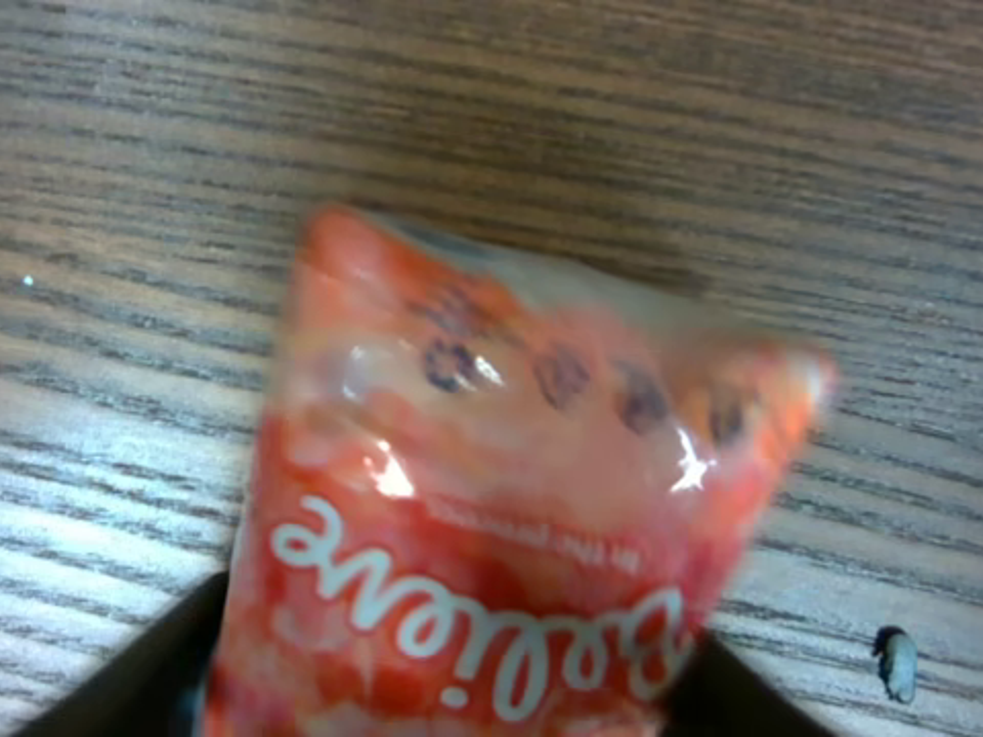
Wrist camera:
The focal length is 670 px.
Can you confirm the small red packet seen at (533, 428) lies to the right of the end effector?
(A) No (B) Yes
B
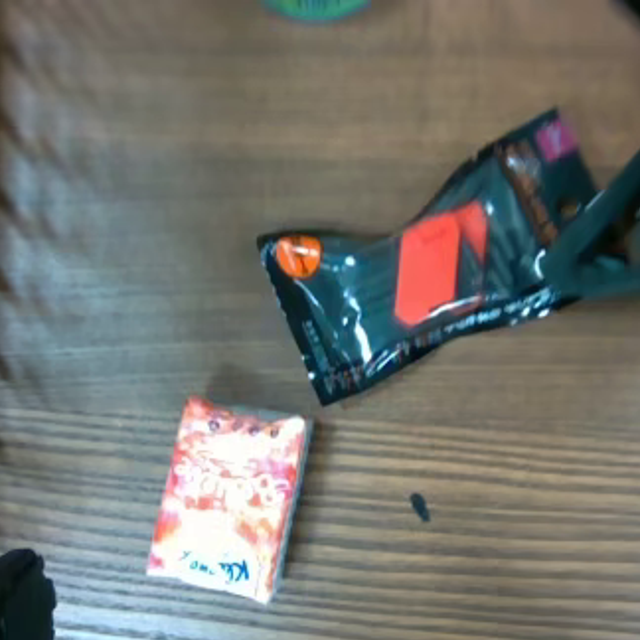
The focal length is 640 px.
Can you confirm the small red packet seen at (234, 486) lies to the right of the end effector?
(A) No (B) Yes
A
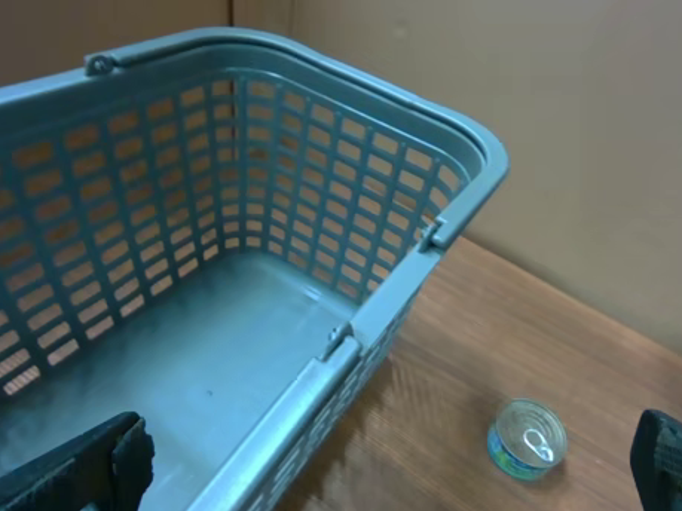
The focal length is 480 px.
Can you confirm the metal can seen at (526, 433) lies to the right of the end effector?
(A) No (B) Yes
B
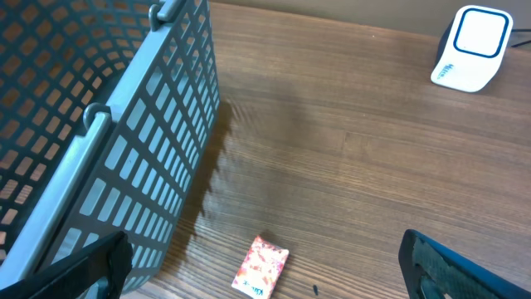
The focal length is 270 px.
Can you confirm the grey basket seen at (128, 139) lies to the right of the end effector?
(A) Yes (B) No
B
